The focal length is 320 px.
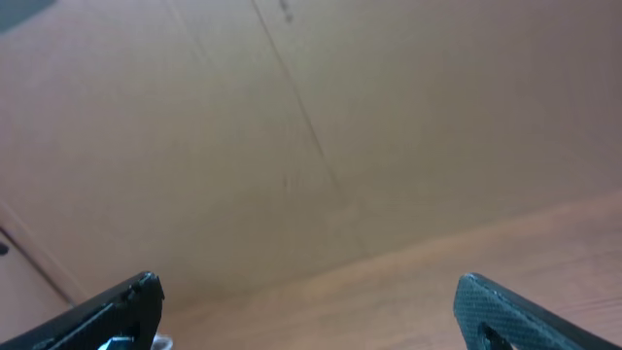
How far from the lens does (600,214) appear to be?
552 millimetres

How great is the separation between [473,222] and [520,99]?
0.851 ft

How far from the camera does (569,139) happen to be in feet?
1.93

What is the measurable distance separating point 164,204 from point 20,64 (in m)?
0.44

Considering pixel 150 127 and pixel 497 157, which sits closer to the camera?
pixel 497 157

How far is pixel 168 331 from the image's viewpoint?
81.3 cm

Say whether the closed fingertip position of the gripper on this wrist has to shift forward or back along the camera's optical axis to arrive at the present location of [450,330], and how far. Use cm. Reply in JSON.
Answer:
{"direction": "forward", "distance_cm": 37.0}

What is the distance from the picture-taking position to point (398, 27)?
568 mm

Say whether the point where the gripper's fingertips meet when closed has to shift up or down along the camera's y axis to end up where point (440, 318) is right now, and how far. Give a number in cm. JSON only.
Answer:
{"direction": "down", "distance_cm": 19.2}

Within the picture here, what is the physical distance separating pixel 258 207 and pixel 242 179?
7.6cm

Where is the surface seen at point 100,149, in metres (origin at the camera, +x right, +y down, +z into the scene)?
(-0.493, -0.058, 0.743)

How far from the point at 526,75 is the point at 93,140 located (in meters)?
0.92

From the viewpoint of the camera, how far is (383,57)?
1.932 ft

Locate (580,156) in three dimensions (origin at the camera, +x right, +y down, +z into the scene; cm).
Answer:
(51.8, -3.4, 59.3)

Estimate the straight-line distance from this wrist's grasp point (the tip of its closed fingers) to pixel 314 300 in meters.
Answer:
0.63

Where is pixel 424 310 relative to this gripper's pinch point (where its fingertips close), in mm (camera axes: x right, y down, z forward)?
(192, 192, 425)

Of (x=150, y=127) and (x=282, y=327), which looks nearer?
(x=282, y=327)

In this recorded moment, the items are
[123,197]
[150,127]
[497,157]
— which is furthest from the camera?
[123,197]

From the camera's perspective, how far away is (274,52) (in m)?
0.61

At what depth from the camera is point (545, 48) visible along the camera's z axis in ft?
1.79

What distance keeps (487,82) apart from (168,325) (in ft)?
3.11

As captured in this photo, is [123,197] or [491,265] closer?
[491,265]

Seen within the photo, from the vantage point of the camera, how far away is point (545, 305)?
435mm

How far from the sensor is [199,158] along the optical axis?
0.71 metres

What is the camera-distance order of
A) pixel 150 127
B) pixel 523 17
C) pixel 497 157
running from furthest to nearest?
pixel 150 127 → pixel 497 157 → pixel 523 17

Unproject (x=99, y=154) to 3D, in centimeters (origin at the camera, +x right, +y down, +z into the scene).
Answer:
(-49.8, -4.7, 74.7)

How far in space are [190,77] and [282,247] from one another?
0.43 meters
